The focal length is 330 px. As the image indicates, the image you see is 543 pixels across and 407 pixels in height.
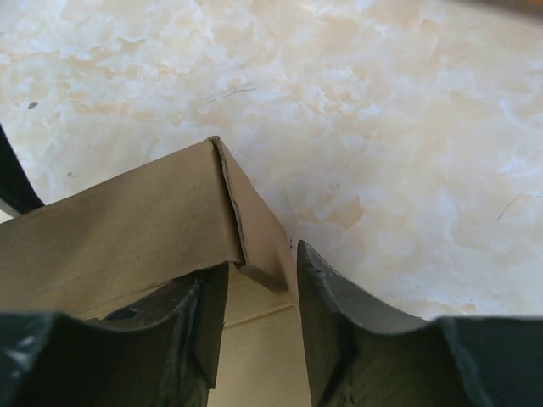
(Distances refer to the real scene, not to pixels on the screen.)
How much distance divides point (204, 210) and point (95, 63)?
0.751ft

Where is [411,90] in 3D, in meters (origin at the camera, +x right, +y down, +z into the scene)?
(0.085, -0.071, 0.202)

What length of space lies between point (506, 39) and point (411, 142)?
85mm

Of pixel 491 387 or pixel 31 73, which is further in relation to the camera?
pixel 31 73

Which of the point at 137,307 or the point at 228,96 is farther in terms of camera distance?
the point at 228,96

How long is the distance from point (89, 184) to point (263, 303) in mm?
152

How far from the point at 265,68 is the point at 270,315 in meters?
0.162

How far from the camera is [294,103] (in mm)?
217

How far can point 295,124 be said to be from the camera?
21.3 cm

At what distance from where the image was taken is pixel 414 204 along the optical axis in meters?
0.186

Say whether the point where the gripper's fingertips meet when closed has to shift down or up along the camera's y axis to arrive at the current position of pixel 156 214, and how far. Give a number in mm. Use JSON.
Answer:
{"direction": "up", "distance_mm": 18}

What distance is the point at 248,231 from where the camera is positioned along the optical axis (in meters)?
0.110

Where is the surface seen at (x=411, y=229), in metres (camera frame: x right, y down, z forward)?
(0.077, 0.013, 0.183)

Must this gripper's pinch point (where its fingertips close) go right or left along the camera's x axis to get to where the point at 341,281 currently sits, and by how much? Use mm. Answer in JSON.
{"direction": "right", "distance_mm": 25}

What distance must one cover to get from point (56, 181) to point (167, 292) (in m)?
0.206

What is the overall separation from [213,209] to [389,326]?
62 millimetres

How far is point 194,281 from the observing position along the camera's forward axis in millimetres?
98

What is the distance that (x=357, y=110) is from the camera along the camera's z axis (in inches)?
8.12

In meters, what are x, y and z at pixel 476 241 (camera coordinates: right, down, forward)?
(0.109, 0.019, 0.175)

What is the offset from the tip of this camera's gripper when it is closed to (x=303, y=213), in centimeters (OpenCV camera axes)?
(2.3, -1.6, 4.9)

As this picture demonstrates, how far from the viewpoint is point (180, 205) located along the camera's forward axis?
0.110 meters

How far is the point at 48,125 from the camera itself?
0.847 feet

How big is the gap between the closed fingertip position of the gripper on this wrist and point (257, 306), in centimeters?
5.6

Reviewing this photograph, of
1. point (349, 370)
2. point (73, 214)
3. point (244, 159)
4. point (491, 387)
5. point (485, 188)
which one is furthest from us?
point (244, 159)

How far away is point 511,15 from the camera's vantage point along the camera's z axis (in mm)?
200

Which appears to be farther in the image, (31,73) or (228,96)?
(31,73)

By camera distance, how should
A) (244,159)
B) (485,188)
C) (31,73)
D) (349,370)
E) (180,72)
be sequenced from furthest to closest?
(31,73)
(180,72)
(244,159)
(485,188)
(349,370)
